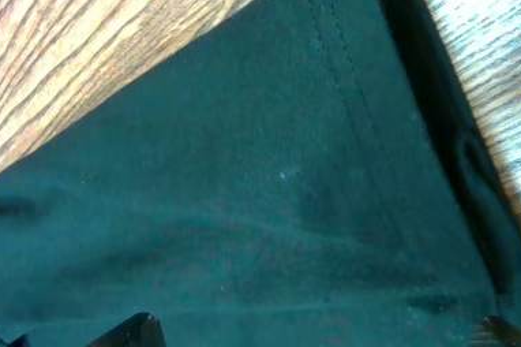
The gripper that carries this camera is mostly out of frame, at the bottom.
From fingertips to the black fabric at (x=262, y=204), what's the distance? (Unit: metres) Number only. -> 0.082
